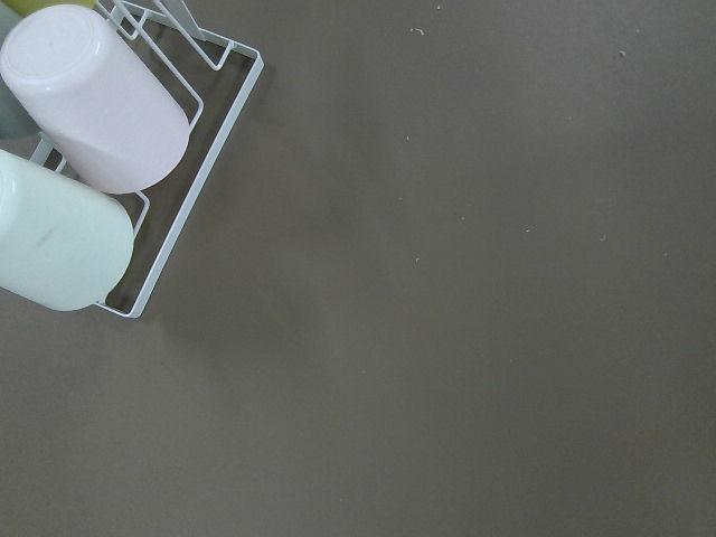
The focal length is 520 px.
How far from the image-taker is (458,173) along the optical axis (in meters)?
0.400

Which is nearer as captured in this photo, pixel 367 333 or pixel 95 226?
pixel 95 226

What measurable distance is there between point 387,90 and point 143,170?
0.204 meters

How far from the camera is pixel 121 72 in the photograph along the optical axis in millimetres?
266

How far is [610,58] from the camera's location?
0.409 metres

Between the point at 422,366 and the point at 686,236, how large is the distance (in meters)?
0.218

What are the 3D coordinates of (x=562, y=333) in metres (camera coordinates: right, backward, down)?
(0.147, -0.377, 0.045)

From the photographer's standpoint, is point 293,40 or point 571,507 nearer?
point 571,507

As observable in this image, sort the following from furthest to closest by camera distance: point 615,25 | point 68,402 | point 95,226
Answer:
1. point 615,25
2. point 68,402
3. point 95,226

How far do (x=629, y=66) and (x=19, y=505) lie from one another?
1.860ft

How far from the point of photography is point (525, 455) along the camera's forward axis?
364 mm

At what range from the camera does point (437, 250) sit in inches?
15.40

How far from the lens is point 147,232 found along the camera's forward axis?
40.4 centimetres

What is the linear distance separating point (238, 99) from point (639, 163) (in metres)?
0.313

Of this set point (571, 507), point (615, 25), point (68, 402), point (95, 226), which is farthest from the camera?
point (615, 25)

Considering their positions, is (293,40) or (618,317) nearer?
(618,317)

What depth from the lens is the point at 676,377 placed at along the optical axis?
1.205 ft

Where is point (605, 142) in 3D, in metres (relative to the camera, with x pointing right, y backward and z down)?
(0.189, -0.398, -0.099)

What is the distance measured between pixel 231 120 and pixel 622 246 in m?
0.315

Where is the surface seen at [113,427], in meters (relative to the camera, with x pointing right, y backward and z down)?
(-0.180, -0.382, 0.115)

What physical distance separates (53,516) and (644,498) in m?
0.417

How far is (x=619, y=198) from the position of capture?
1.281 ft

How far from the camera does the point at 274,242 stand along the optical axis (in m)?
0.399
